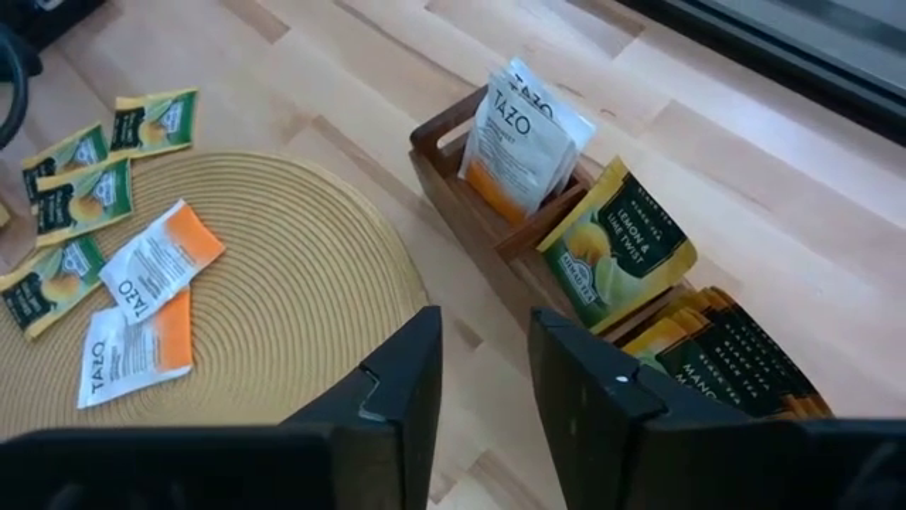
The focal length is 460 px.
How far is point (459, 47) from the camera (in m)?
0.375
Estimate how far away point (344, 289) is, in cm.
31.3
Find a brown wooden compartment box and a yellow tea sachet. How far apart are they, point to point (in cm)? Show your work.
Brown wooden compartment box: at (499, 245), depth ≈ 26.5 cm
Yellow tea sachet: at (617, 250), depth ≈ 24.3 cm
Gap across the image ≈ 6.0 cm
Depth gap = 26.5 − 24.3 = 2.2 cm
Total distance = √(gap across the image² + depth gap²) = √(6.0² + 2.2²) = 6.4 cm
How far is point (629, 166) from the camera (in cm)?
31.6
